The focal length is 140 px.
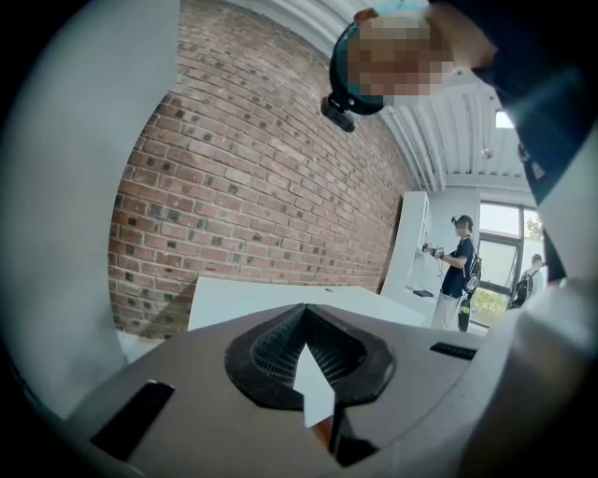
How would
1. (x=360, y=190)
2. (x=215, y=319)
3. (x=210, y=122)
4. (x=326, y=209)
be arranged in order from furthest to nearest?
(x=360, y=190) > (x=326, y=209) > (x=210, y=122) > (x=215, y=319)

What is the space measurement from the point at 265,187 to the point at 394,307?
1.09 m

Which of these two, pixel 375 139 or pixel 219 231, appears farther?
pixel 375 139

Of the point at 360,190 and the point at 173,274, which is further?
the point at 360,190

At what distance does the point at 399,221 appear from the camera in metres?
1.58

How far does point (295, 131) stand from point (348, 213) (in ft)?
2.06

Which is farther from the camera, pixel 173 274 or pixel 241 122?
pixel 241 122

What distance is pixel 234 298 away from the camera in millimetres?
468

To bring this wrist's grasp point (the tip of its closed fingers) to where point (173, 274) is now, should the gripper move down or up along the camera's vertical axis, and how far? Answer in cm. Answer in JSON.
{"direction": "down", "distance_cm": 9.9}

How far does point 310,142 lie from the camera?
71.3cm

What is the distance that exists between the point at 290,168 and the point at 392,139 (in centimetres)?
151.4

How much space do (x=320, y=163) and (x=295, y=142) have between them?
0.20 m

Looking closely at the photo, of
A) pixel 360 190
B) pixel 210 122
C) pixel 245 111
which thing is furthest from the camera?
pixel 360 190

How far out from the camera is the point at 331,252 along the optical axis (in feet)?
3.09

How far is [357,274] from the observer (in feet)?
3.88

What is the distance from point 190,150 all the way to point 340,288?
1.15 meters

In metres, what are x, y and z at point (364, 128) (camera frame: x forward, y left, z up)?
(0.969, -0.539, 0.945)

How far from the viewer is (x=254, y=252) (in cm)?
64.7

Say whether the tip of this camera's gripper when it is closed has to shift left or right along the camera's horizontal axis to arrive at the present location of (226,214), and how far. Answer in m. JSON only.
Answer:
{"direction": "left", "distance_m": 0.326}

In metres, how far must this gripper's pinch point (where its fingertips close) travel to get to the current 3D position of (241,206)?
0.58

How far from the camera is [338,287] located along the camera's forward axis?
100.9 centimetres

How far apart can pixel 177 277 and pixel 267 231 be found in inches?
17.98

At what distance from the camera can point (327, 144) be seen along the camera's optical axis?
2.560ft

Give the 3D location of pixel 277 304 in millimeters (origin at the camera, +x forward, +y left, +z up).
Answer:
(528, 95, -266)

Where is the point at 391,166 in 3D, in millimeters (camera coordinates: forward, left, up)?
(1296, -972, 785)

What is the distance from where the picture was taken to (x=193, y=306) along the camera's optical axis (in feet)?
1.08

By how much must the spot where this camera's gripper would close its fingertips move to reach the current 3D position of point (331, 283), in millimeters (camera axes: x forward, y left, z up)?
(887, -207, -278)
